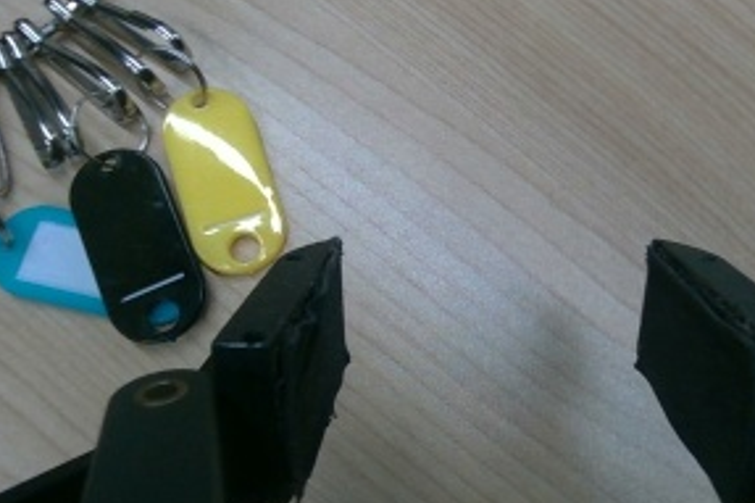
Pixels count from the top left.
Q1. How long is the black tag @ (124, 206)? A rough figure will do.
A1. 2 inches

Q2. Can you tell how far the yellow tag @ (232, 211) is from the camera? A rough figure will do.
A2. 5 inches

